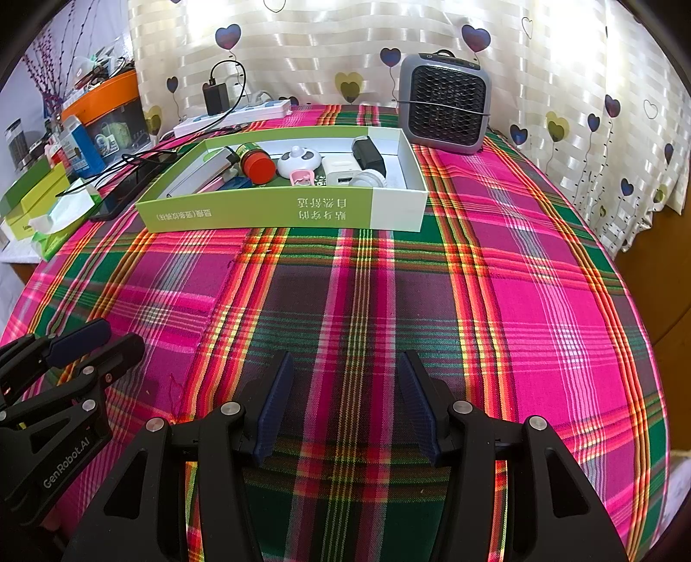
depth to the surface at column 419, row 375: 9.3 cm.
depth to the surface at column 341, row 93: 45.5 cm.
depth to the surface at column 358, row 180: 19.0 cm.
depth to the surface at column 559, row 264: 16.9 cm.
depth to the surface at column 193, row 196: 16.6 cm.
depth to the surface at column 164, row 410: 10.5 cm.
